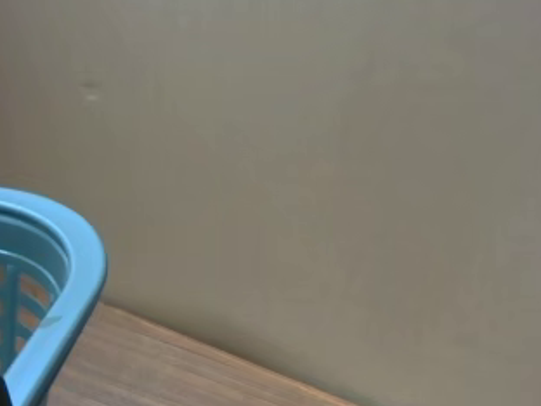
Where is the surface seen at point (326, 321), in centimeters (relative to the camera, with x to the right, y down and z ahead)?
(6.0, 12.5, 58.7)

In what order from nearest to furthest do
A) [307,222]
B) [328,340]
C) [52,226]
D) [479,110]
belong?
[52,226] → [479,110] → [307,222] → [328,340]

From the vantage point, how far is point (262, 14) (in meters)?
0.474

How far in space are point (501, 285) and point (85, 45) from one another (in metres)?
0.450

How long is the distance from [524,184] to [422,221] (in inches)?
3.65

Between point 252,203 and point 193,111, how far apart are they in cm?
10.5

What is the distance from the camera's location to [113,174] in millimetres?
603

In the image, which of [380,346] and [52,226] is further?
[380,346]

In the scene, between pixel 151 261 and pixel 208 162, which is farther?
pixel 151 261

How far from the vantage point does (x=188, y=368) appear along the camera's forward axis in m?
0.608

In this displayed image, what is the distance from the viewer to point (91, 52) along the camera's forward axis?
54.9cm

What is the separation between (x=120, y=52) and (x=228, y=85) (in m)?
0.111

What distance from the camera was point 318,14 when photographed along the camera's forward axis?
0.457 m

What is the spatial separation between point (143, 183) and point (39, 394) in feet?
1.264

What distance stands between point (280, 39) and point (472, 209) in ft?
0.723

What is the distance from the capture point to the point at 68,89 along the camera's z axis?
0.576 meters

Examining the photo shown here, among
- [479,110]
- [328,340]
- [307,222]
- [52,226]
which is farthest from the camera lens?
[328,340]

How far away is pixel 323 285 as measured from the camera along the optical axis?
1.870ft

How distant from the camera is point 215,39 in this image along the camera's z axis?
0.498 metres

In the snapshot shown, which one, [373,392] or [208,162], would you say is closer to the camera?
[208,162]

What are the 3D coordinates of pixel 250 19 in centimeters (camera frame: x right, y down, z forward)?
(-1.6, -15.5, 48.0)

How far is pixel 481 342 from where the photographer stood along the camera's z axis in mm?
533

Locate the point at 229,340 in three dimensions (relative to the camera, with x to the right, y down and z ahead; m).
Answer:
(-0.046, 0.158, 0.647)
